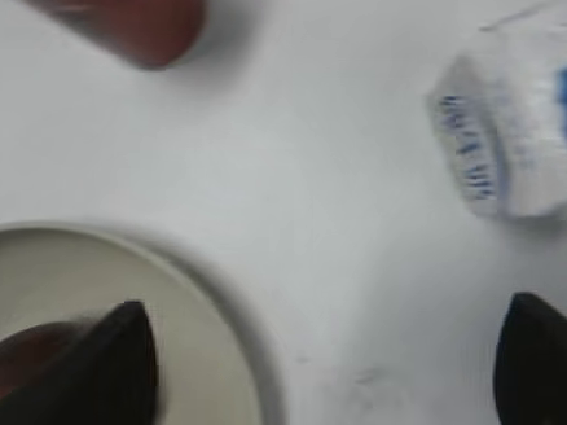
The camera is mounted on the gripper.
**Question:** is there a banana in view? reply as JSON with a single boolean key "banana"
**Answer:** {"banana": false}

**Question:** What's the camera depth reading for the surface at (412, 333)? Answer in inches. A rough figure will do.
**Answer:** 12 inches

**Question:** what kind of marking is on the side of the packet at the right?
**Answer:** It has blurry printed lettering on it.

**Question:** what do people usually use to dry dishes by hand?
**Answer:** A tea towel

**Question:** I want the one farther from the camera, the surface at (562, 404) or the spot located at (9, 371).
**Answer:** the spot located at (9, 371)

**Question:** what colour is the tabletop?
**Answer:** The tabletop is white.

